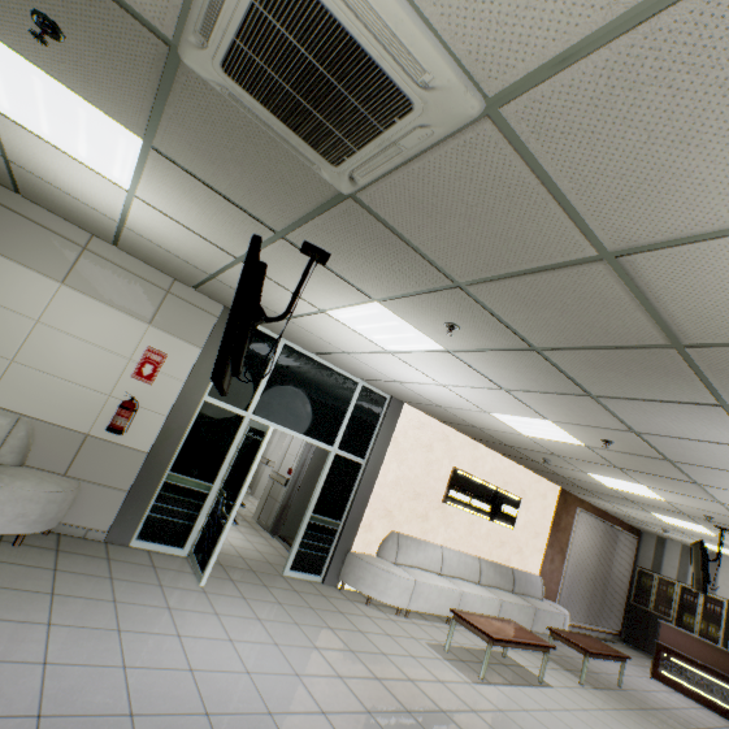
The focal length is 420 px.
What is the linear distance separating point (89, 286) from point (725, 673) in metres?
13.2

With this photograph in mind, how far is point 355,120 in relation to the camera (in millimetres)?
1769

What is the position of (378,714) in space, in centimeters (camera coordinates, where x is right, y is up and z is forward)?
(13, -309, 374)

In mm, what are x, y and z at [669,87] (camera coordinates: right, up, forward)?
(946, 857, 1236)

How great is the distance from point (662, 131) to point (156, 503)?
6.18 metres

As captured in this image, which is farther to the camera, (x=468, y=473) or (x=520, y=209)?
(x=468, y=473)

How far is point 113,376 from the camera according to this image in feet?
17.2

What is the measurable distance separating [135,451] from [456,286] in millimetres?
4624

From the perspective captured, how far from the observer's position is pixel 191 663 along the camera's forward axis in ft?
11.4

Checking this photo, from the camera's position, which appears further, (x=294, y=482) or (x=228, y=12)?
(x=294, y=482)

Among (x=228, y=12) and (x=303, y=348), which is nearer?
(x=228, y=12)

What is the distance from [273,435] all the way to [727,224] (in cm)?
1315

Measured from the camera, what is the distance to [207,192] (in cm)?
301

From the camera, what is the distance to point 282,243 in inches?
131

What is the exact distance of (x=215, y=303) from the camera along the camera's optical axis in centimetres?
589

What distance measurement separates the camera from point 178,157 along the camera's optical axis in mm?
2712

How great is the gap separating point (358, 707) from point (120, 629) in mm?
2133

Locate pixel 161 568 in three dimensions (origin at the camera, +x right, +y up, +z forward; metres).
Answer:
(-2.39, -2.41, 5.07)

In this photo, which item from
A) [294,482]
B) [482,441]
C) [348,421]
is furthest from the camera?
[294,482]

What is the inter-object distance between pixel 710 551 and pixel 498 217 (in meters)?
14.6

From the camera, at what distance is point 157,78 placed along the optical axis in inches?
82.1

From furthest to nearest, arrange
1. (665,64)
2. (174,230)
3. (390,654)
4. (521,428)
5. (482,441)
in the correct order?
(482,441)
(521,428)
(390,654)
(174,230)
(665,64)

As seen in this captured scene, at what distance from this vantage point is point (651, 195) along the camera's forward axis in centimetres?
161
